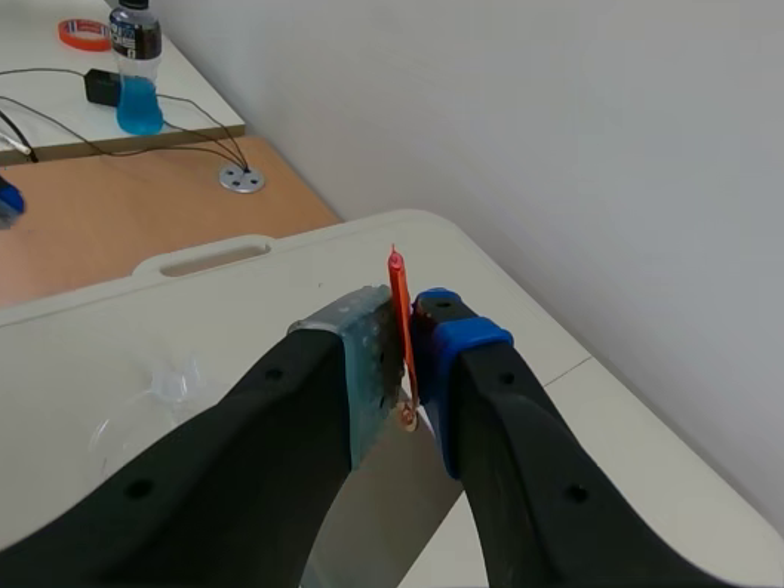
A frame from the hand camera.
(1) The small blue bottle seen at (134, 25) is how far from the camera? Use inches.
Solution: 33
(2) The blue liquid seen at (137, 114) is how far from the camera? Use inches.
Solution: 38
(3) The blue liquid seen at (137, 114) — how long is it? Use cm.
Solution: 9
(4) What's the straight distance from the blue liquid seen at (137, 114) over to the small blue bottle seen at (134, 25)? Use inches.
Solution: 6
